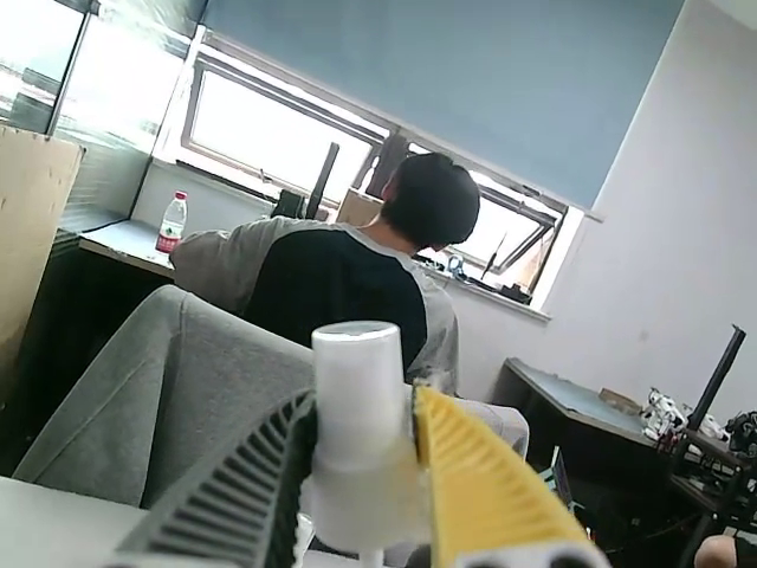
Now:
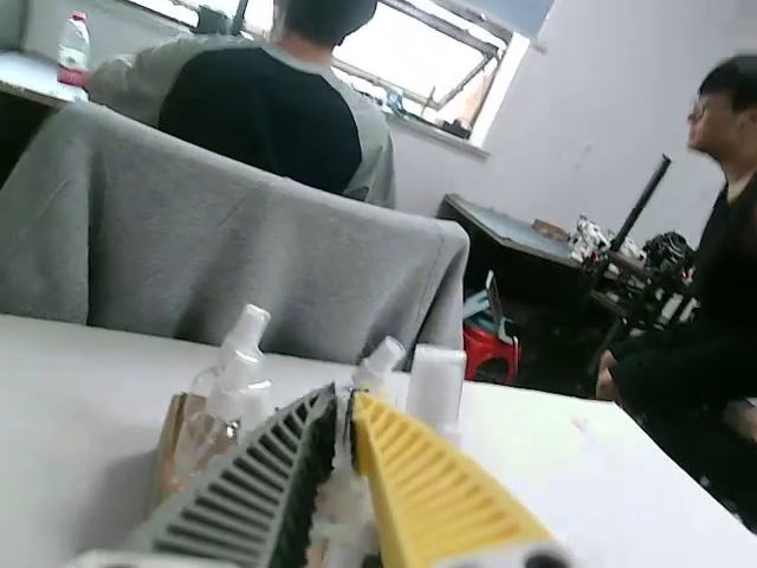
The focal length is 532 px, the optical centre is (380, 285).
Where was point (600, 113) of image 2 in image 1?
[663, 283]
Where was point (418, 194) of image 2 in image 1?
[478, 357]
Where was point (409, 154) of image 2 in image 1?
[470, 318]
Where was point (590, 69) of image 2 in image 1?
[650, 242]
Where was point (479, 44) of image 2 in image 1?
[536, 215]
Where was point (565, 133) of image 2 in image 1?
[629, 301]
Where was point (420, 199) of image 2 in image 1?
[480, 362]
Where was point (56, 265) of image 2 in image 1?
[120, 442]
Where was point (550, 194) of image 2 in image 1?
[617, 362]
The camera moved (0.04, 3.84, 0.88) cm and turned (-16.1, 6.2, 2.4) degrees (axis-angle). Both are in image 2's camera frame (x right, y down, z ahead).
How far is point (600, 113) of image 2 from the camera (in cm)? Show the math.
In image 1: (663, 283)
Lens distortion: small
Corrected for the turn = (663, 283) rotated by (16.1, -6.2, -2.4) degrees = (600, 122)
Parallax in y = 122 − 113 = 9 px, too small to triangulate
Depth ≈ 264.7 cm
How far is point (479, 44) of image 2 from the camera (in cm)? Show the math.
In image 1: (536, 215)
Lens distortion: small
Corrected for the turn = (536, 215) rotated by (16.1, -6.2, -2.4) degrees = (478, 51)
Parallax in y = 51 − 44 = 7 px, too small to triangulate
Depth ≈ 242.5 cm
